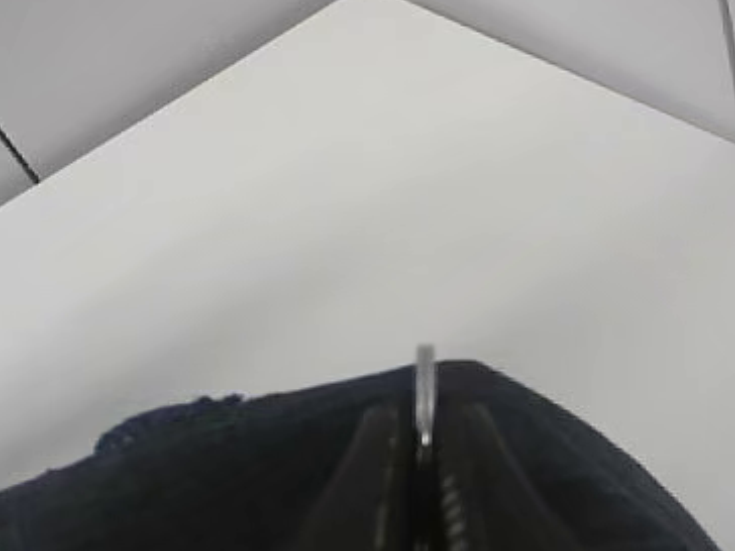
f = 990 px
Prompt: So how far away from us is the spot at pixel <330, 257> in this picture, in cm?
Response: about 54.0 cm

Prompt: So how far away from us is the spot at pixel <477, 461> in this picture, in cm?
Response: about 9.9 cm

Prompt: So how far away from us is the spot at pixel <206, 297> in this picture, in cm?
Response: about 56.0 cm

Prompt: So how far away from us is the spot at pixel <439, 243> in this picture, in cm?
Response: about 50.9 cm

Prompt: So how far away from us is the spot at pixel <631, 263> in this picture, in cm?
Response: about 43.9 cm

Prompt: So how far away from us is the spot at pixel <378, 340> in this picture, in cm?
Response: about 47.0 cm

